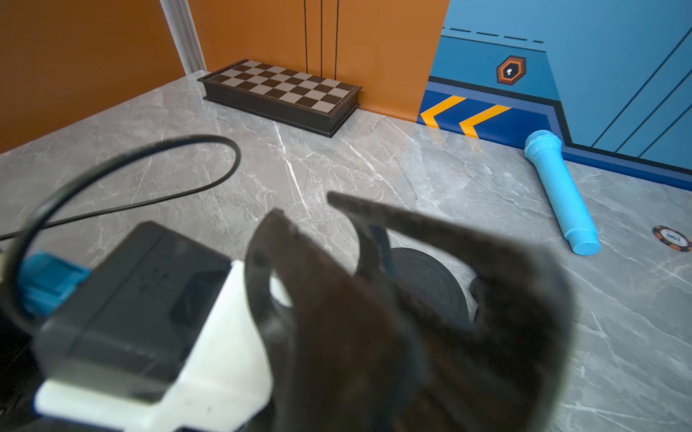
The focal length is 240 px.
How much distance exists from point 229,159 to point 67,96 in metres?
0.364

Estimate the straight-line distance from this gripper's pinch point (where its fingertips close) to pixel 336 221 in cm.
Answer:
23.1

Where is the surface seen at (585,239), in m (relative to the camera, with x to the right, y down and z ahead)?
(0.301, 0.032, 0.294)

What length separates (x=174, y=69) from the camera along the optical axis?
2.063 feet

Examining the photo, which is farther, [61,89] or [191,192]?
[61,89]

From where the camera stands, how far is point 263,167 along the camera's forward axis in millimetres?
389

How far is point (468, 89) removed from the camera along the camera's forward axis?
47.6 centimetres

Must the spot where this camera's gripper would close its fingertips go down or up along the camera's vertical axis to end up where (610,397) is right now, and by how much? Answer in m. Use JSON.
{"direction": "down", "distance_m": 0.098}

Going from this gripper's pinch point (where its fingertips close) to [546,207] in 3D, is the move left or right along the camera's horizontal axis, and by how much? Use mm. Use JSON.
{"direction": "right", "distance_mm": 309}

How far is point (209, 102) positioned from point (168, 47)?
0.755 feet

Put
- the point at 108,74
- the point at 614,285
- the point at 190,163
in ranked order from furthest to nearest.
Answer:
the point at 108,74
the point at 190,163
the point at 614,285

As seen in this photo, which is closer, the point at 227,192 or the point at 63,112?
the point at 227,192

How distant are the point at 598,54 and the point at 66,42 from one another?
0.909 meters

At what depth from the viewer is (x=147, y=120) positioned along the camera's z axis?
46.2 cm

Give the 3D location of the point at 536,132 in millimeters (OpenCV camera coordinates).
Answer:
(353, -130, 431)

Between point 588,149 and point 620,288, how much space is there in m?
0.311

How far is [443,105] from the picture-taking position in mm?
511

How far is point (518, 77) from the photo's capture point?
1.431 ft

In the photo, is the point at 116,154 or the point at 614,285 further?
the point at 116,154

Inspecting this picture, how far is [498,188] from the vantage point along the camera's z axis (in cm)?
38.6

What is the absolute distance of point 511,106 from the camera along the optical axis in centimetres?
46.7

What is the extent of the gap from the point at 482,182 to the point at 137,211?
502mm

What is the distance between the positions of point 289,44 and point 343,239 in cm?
47.6

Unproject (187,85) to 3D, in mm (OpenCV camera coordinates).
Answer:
(-358, -278, 576)

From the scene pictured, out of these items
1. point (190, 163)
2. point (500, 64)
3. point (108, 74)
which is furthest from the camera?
point (108, 74)

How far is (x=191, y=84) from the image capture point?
0.581 m

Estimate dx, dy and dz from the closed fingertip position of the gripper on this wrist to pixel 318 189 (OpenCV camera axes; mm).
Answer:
(-30, -80, 266)
